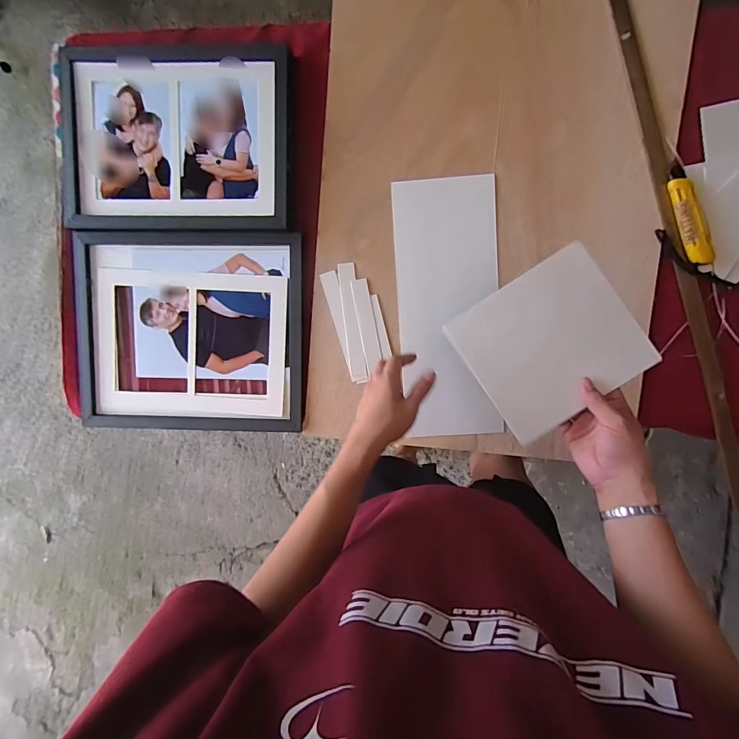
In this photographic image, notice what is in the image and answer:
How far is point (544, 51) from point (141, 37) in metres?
0.602

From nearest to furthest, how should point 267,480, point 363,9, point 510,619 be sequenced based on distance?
point 510,619 → point 363,9 → point 267,480

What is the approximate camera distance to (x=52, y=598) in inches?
59.73

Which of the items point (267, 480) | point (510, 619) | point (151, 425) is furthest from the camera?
point (267, 480)

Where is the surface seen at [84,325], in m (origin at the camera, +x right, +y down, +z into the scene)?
(-0.458, -0.070, 0.633)

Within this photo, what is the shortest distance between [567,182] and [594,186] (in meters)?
0.040

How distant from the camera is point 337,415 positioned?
63.0 cm

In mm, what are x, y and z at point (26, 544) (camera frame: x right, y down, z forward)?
(-1318, 672, 1511)

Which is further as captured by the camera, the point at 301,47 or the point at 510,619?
the point at 301,47

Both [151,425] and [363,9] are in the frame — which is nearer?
[363,9]

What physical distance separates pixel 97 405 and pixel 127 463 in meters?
0.958

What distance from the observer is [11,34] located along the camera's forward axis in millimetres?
1319

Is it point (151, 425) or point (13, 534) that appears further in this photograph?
point (13, 534)

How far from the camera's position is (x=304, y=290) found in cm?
61.1

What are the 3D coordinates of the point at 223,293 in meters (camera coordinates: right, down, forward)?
(-0.233, -0.121, 0.628)

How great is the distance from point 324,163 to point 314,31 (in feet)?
0.613

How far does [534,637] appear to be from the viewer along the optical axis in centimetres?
27.5

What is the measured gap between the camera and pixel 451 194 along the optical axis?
0.594m

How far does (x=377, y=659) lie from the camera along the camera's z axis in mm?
244

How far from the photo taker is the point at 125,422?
670 millimetres

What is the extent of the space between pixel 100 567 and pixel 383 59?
1859 millimetres

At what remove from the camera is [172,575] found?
1.490m

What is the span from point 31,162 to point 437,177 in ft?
5.046
